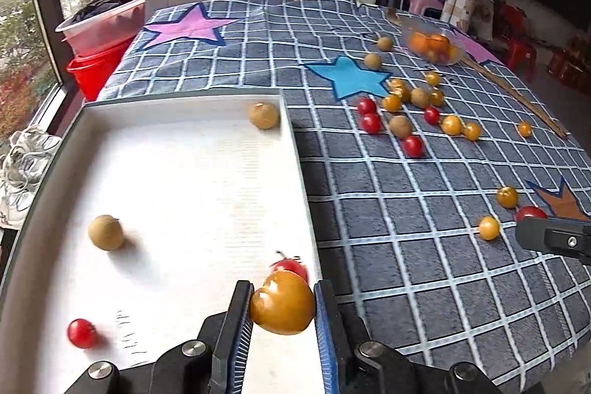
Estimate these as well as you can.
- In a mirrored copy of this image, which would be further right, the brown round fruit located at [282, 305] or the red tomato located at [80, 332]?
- The red tomato
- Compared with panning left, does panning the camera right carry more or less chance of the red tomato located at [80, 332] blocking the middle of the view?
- Less
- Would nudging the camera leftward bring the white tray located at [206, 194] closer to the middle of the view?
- Yes
